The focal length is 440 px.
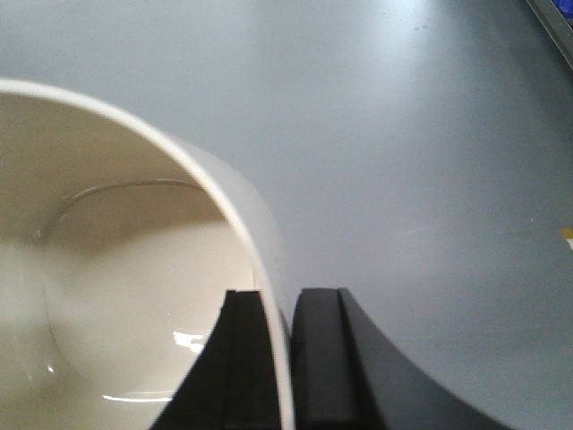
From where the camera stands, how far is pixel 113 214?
163 mm

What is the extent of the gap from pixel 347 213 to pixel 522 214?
16.74 inches

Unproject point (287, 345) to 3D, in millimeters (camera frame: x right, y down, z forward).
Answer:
(0, 30, 91)

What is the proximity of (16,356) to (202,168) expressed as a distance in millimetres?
119

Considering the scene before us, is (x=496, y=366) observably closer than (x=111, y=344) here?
No

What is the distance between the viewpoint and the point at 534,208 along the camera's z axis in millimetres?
1059

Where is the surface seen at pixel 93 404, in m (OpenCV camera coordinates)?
(-0.069, 0.074, 0.161)

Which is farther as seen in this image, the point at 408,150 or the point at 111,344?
the point at 408,150

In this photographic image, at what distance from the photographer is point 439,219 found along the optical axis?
1.28 meters

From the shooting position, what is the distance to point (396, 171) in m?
1.32

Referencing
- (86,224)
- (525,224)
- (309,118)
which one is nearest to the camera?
(86,224)

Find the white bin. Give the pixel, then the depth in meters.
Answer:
(115,296), 0.166 meters

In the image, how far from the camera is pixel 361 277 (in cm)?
115.1

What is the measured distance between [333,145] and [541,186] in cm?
62.3

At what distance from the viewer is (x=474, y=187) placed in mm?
1336

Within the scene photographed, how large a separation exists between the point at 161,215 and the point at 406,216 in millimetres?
1182

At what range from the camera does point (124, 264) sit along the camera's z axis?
164 mm

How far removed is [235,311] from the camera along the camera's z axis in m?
0.10
